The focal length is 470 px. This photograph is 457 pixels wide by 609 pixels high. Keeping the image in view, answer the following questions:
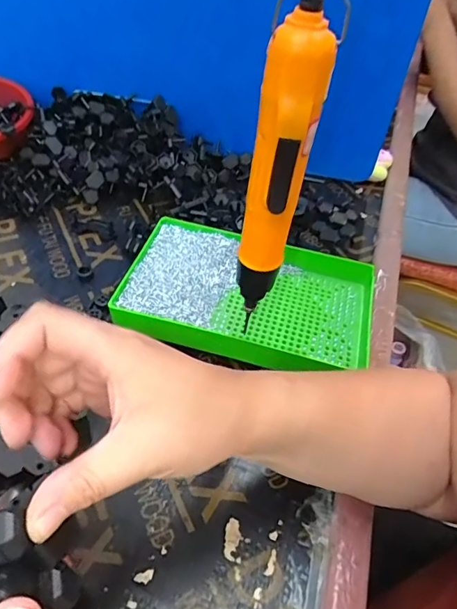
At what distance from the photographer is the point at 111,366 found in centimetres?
21.8

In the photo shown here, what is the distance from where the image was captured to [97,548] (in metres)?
0.339

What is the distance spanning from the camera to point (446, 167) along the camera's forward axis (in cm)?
97.7

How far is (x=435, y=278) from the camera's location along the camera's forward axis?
1.040 metres

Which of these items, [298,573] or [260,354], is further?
[260,354]

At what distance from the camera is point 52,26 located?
605mm

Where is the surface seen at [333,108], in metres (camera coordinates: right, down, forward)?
(0.149, -0.278, 0.660)

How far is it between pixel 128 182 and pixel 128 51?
0.164 meters

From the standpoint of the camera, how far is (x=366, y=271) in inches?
20.30

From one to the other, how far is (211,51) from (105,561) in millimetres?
494

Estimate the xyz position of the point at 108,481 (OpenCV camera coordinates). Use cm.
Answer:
(-5.4, 7.9, 21.4)

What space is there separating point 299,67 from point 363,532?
12.59 inches

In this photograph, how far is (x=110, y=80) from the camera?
64.2 cm

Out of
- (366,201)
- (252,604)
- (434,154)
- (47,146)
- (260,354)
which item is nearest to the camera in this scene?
(252,604)

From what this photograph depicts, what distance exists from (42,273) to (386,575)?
0.477m

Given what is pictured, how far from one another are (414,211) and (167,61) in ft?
2.123

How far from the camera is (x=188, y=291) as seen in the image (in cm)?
47.4

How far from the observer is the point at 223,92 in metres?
0.561

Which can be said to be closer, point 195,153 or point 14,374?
point 14,374

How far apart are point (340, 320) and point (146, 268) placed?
0.208 m

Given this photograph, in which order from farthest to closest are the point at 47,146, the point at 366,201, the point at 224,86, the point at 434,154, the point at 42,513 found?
the point at 434,154 > the point at 366,201 > the point at 47,146 > the point at 224,86 > the point at 42,513

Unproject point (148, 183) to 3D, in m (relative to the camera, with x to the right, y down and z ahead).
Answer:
(-0.103, -0.158, 0.608)

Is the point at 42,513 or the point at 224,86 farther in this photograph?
the point at 224,86
